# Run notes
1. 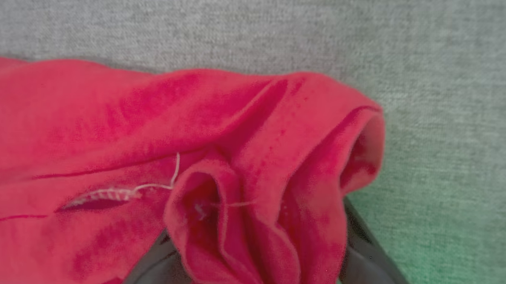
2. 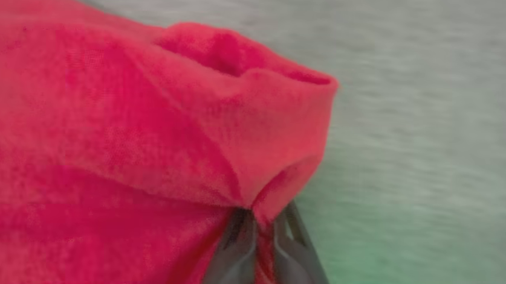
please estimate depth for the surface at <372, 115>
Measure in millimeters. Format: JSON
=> {"result_mm": 103}
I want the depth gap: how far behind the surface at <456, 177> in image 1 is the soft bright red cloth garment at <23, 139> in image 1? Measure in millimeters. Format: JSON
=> {"result_mm": 21}
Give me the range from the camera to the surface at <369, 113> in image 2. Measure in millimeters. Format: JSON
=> {"result_mm": 103}
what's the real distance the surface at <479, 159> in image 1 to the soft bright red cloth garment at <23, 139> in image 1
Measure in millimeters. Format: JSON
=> {"result_mm": 145}
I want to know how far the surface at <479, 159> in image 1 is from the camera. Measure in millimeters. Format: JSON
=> {"result_mm": 81}
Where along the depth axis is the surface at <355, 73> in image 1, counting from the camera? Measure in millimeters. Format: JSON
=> {"result_mm": 88}
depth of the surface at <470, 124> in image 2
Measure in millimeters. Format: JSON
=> {"result_mm": 103}
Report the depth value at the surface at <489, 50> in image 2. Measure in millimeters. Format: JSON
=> {"result_mm": 105}
